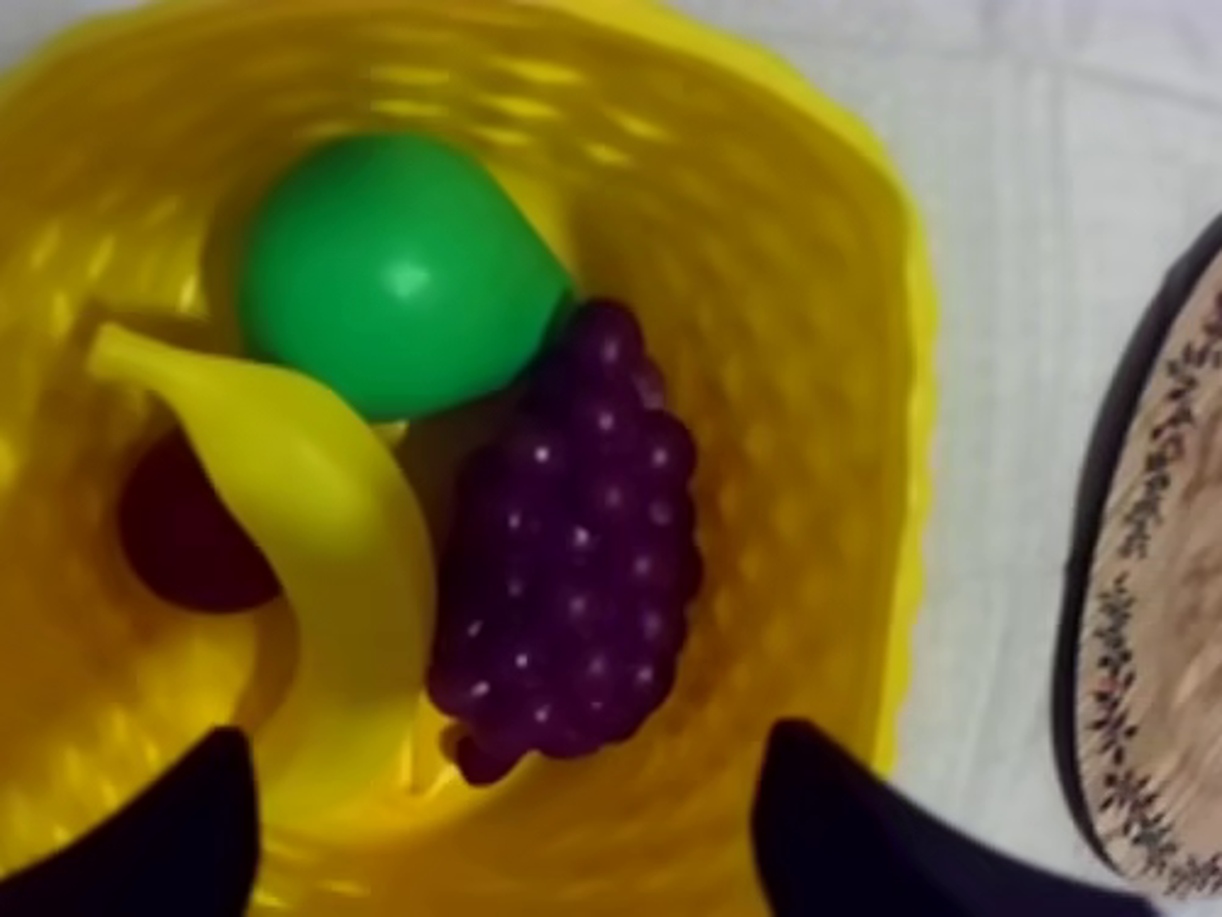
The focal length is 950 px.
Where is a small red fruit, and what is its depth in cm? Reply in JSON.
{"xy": [181, 525], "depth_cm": 21.9}
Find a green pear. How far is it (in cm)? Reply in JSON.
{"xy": [386, 267], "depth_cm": 19.2}
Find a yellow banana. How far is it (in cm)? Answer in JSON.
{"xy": [318, 525], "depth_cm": 20.0}
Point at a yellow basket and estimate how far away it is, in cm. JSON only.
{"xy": [818, 218], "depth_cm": 16.6}
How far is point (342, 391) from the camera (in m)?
0.204
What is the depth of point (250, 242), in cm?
19.7
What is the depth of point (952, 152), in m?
0.263
